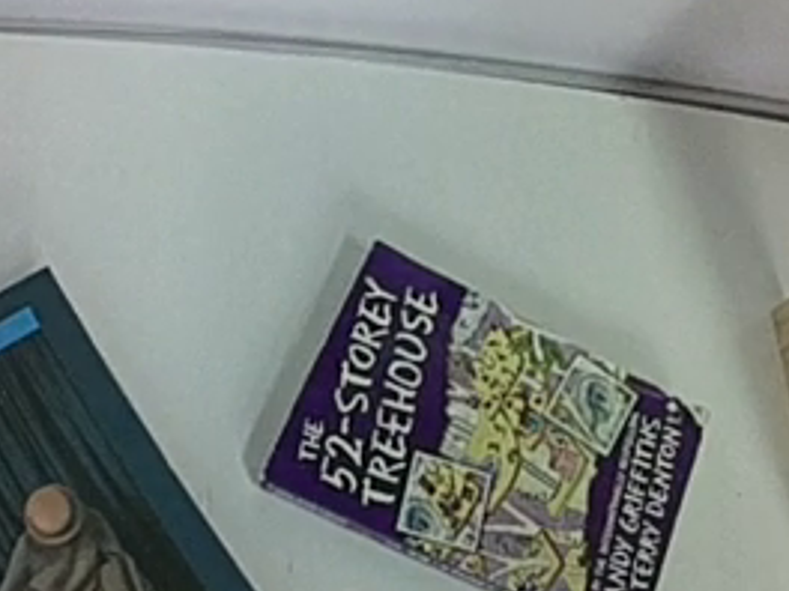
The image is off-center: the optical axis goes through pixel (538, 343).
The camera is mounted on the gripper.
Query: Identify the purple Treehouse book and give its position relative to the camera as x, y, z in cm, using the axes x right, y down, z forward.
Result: (-4.3, 4.2, 48.2)
